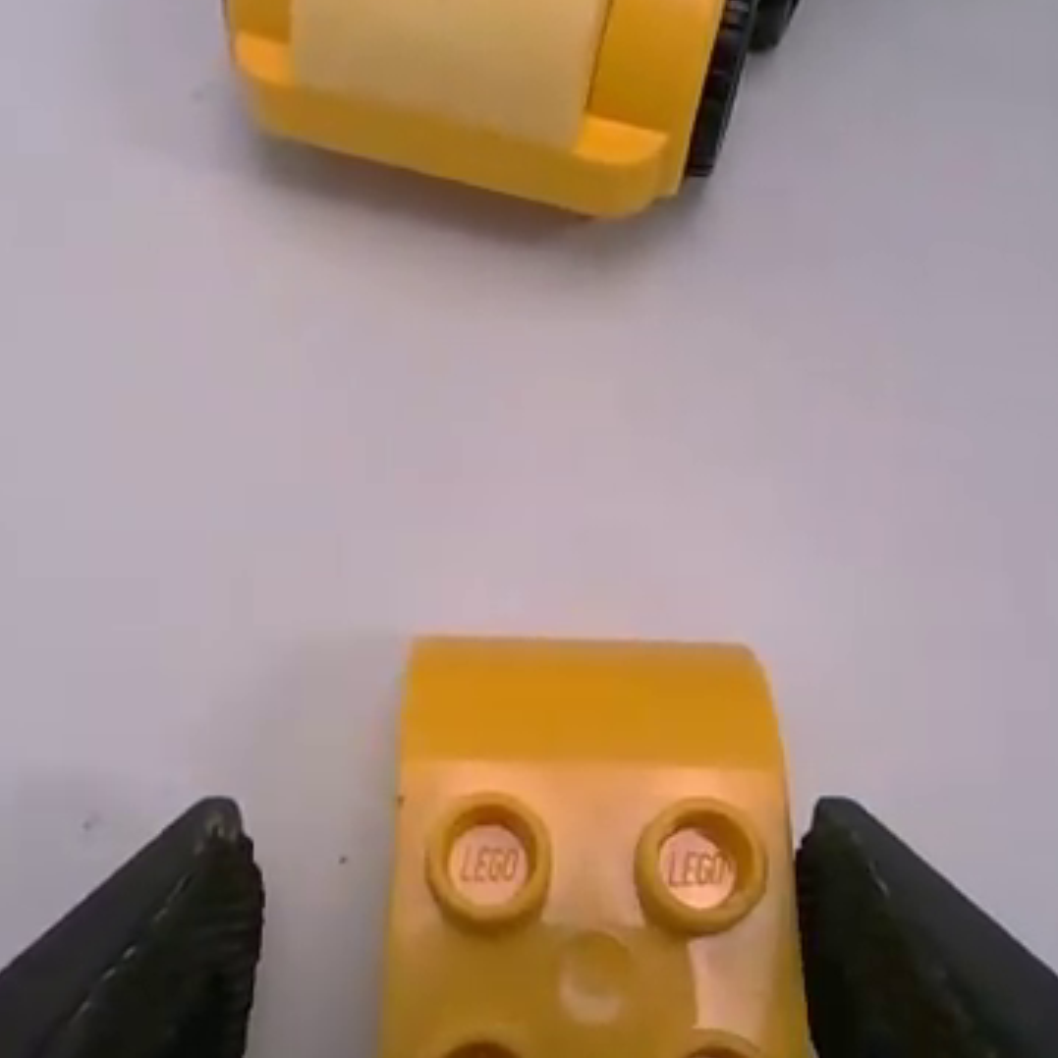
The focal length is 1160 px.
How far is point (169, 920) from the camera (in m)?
0.072
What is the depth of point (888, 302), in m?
0.141
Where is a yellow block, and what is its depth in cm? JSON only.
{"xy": [590, 953], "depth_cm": 8.4}
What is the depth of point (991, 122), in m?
0.156
